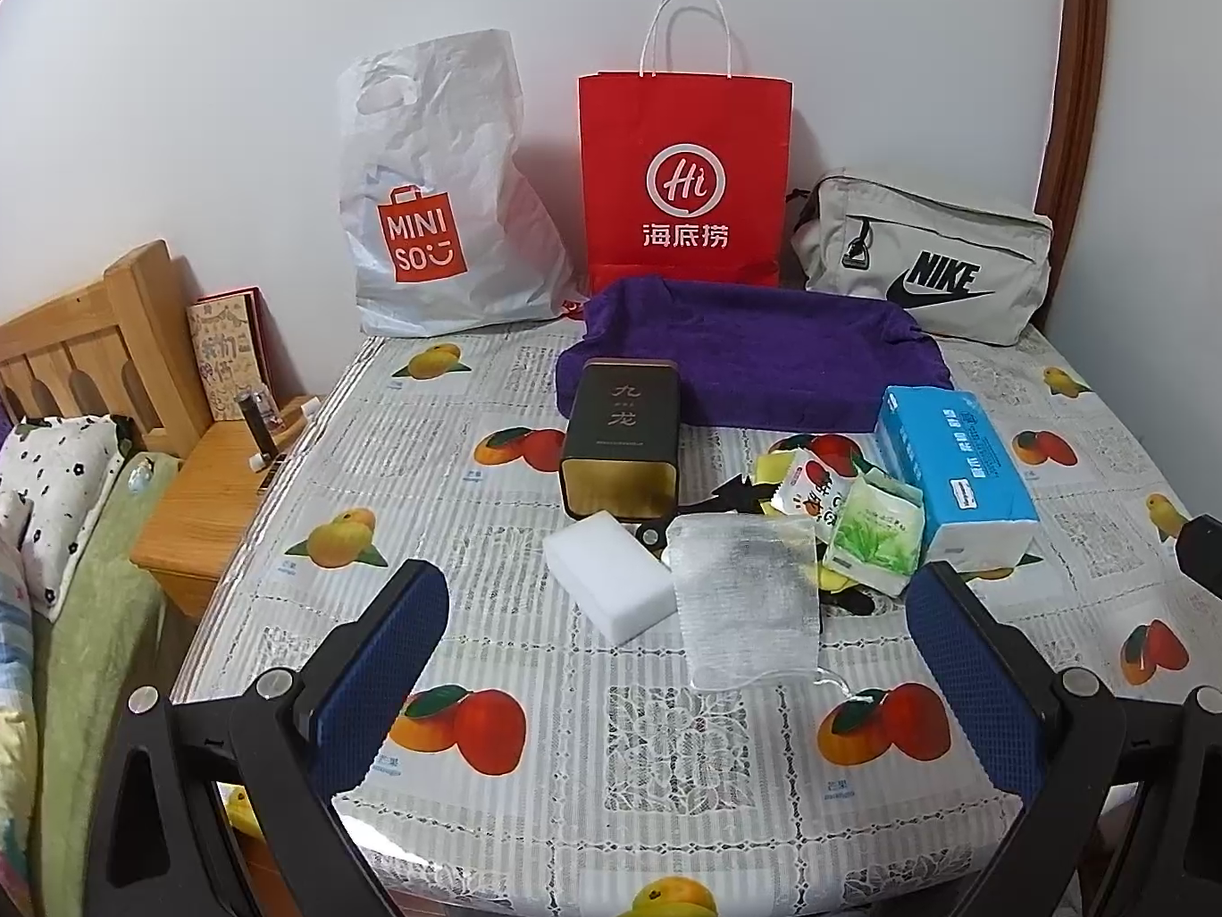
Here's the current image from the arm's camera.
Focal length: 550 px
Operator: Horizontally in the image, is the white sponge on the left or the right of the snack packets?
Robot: left
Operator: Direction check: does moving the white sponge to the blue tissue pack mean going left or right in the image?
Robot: right
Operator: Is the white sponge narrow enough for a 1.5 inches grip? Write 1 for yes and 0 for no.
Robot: 0
